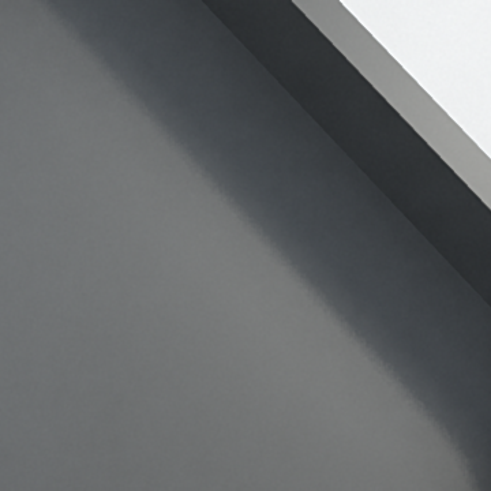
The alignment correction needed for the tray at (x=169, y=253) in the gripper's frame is 0.013m left and 0.022m up.
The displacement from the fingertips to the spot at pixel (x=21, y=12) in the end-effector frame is 0.048m left, 0.075m up and 0.077m forward.
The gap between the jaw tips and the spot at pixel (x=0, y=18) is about 0.118m.
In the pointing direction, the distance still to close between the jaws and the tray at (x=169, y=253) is 0.063m.
